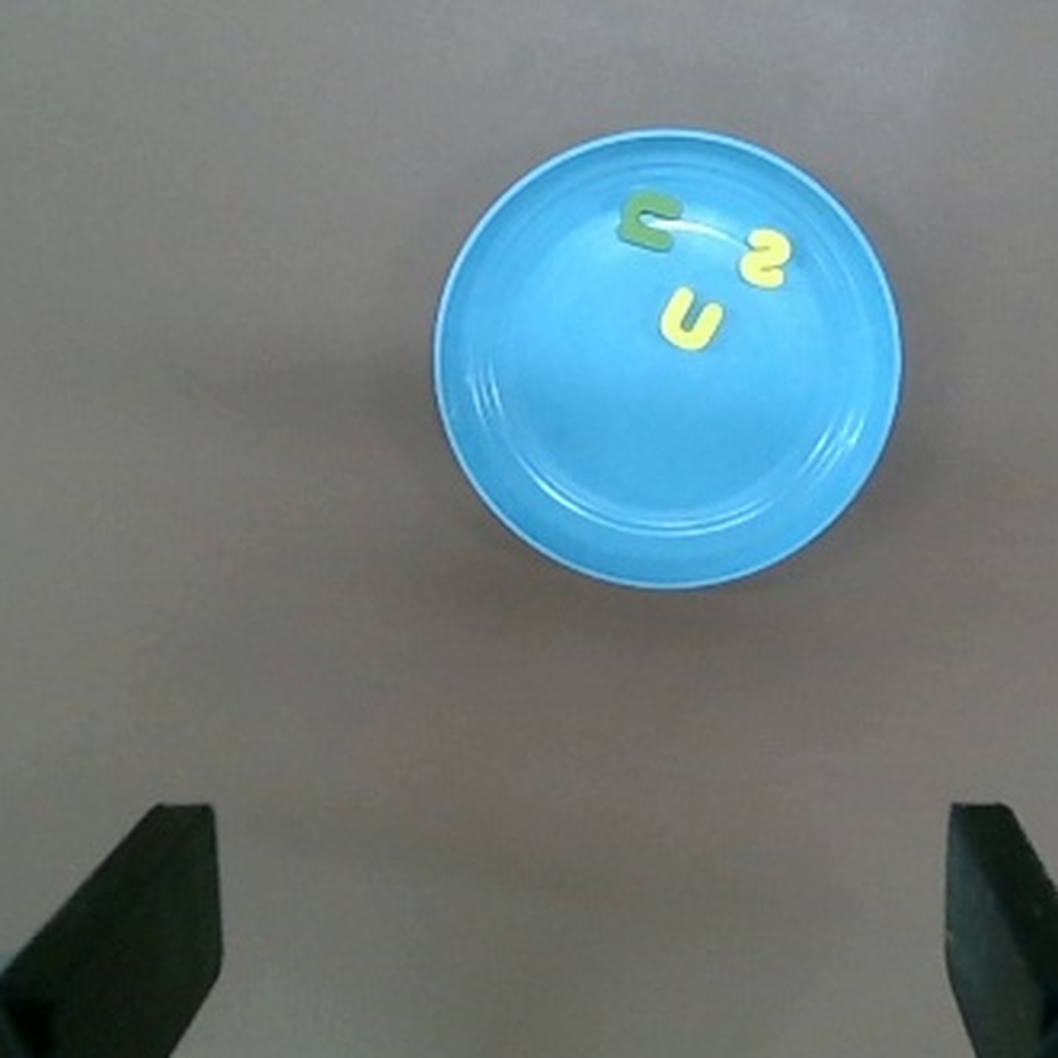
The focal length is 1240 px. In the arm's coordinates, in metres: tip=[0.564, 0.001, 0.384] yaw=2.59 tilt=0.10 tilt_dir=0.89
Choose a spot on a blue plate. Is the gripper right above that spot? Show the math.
Blue plate: at (666, 330)
Spot straight below the gripper: (653, 336)
Error right in the picture ≈ 0.006 m
Error up in the picture ≈ 0.002 m
Picture right, in the arm's axes = (cos(yaw), sin(yaw)) = (cos(2.59), sin(2.59)) = (-0.852, 0.524)
Picture up, in the arm's axes = (-sin(yaw), cos(yaw)) = (-0.524, -0.852)
Move = error right × picture right + error up × picture up = 0.006 × (-0.852, 0.524) + 0.002 × (-0.524, -0.852) = (-0.006, 0.001) m
Target = tip + move = (0.564, 0.001) + (-0.006, 0.001) = (0.558, 0.002) m
Length of the move = √((-0.006)² + 0.001²) = 0.006 m
Lined up (within 0.02 m)? 0.006 < 0.02, so yes
